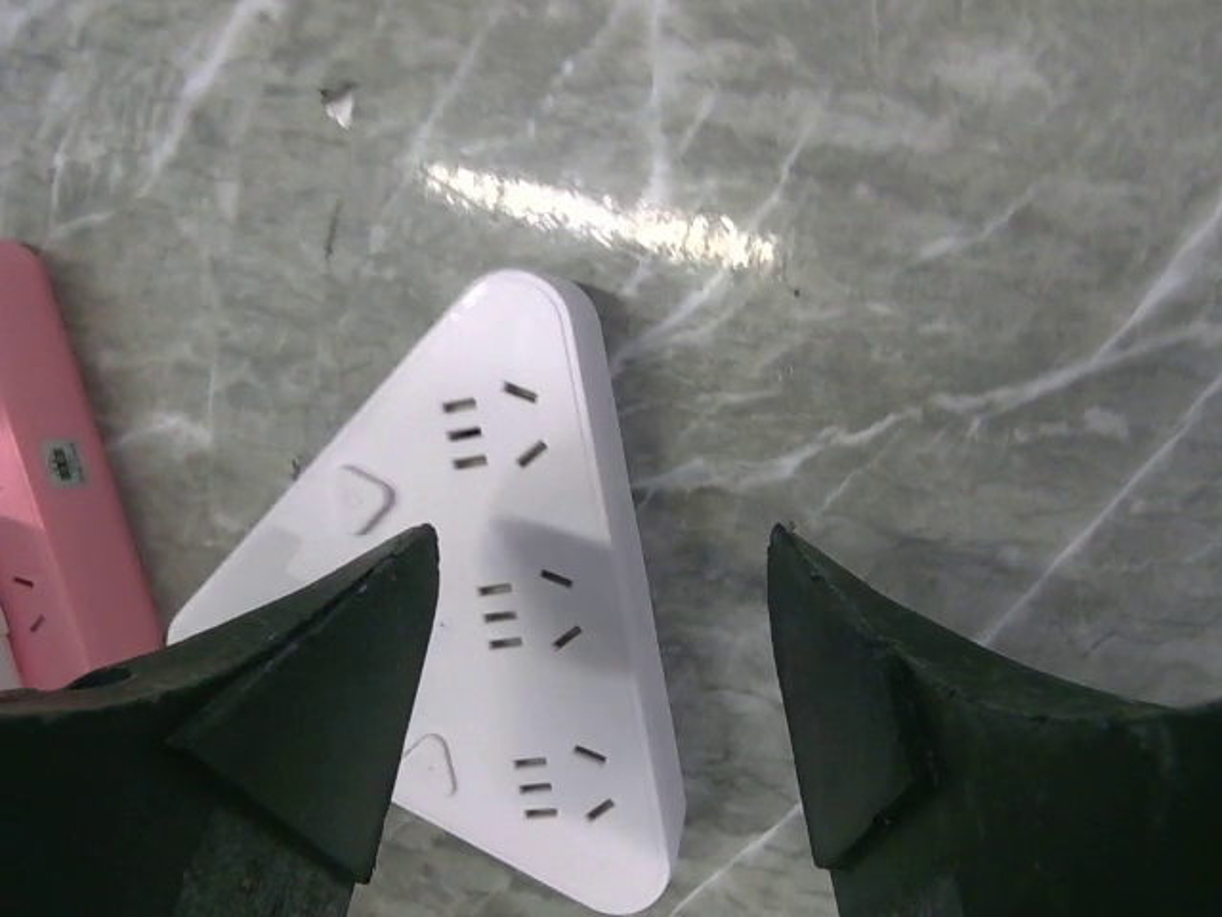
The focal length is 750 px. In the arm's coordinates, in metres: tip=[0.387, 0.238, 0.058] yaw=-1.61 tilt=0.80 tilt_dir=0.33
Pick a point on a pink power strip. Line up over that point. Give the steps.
Pink power strip: at (79, 612)
Where the gripper would land: (606, 542)
Gap right in the image ≈ -0.179 m
Gap up in the image ≈ -0.042 m
Image right, in the arm's axes = (cos(yaw), sin(yaw)) = (cos(-1.61), sin(-1.61)) = (-0.039, -0.999)
Image up, in the arm's axes = (-sin(yaw), cos(yaw)) = (0.999, -0.039)
Move = gap right × image right + gap up × image up = -0.179 × (-0.039, -0.999) + (-0.042) × (0.999, -0.039) = (-0.035, 0.180) m
Goal = tip + move = (0.387, 0.238) + (-0.035, 0.180) = (0.352, 0.418) m
Length of the move = √((-0.035)² + 0.180²) = 0.183 m
Lined up before the move (within 0.02 m)? 0.183 ≥ 0.02, so no
